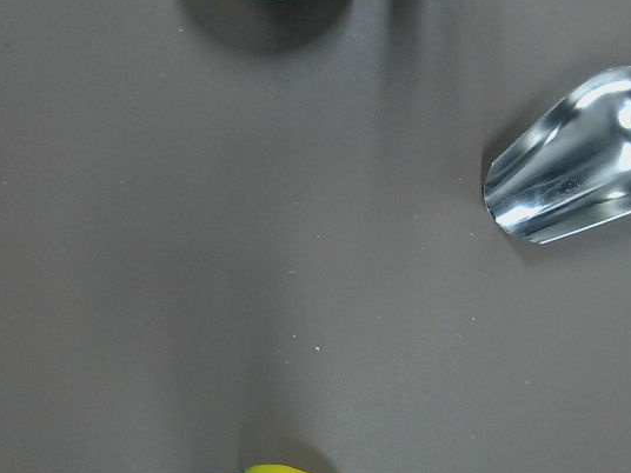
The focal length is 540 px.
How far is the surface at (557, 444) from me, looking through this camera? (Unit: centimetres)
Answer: ~38.7 cm.
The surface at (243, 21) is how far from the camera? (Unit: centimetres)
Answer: ~41.4 cm.
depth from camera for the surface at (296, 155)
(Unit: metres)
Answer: ~0.407 m.
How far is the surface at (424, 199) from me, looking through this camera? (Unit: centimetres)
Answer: ~40.1 cm.
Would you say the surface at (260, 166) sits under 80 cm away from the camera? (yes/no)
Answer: Yes.
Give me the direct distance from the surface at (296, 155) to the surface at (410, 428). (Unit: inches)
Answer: ~8.6 in.
